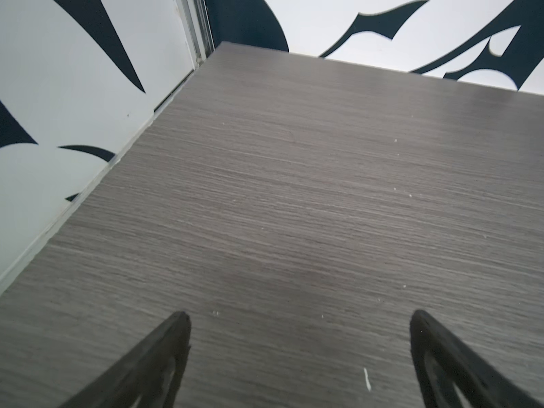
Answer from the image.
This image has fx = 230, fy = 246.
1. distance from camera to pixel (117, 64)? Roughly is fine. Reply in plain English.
Around 0.30 m.
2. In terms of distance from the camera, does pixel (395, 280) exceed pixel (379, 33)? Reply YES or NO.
NO
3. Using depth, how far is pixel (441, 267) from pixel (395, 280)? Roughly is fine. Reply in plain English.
Roughly 0.04 m.
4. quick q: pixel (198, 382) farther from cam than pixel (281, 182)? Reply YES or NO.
NO
